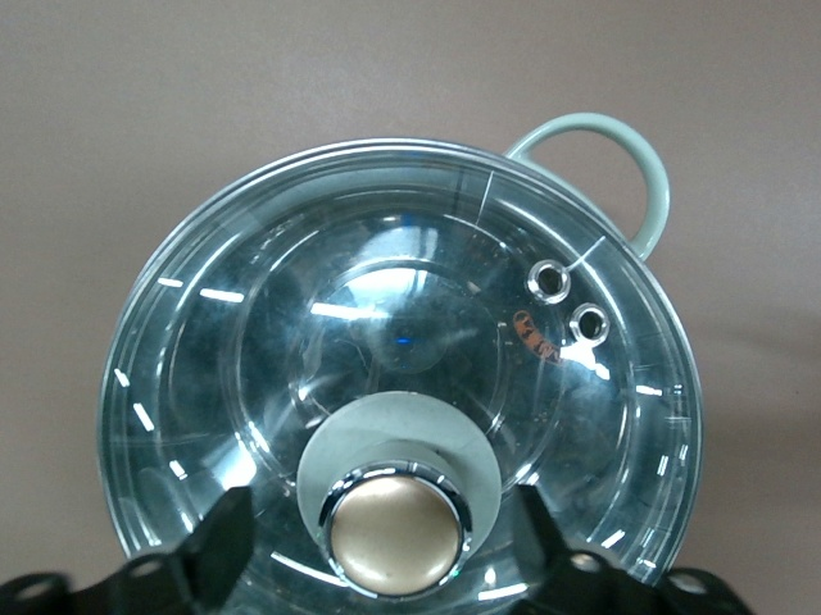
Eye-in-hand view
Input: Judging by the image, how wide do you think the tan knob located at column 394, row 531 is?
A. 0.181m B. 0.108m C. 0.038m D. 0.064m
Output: C
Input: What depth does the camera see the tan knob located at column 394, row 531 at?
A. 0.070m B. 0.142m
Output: B
